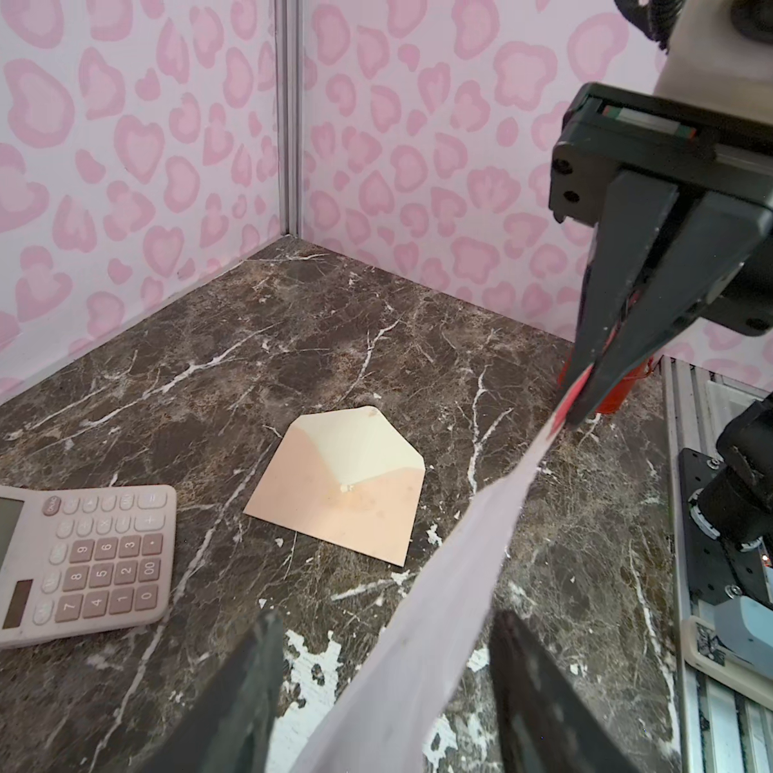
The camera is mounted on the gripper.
So that the arms' paths don't cross, which object should the left-hand arm in the image handle, the envelope or the calculator?
=> The calculator.
To find the calculator in a copy of this photo flipped top-to-bottom, should you look on the right or left?
=> Left.
